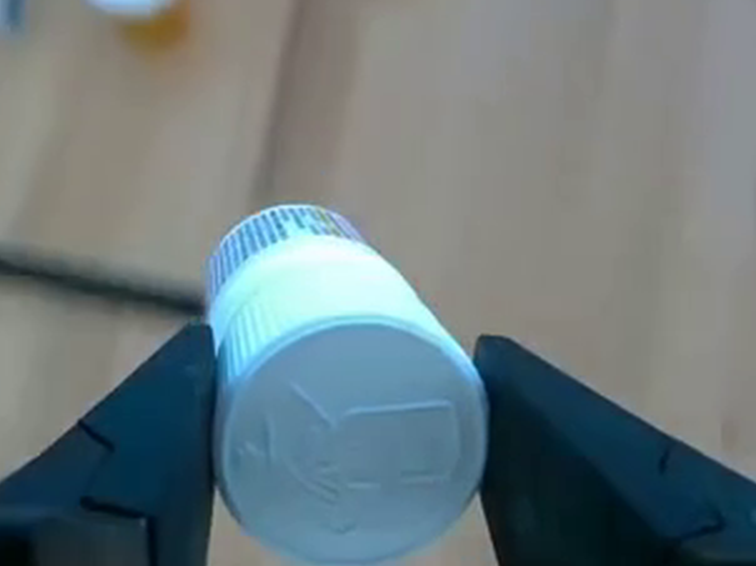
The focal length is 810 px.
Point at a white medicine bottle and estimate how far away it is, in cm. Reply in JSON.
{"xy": [341, 419], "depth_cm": 9.3}
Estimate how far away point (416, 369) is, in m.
0.09
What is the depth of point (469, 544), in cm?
43.2
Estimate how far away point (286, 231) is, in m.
0.13
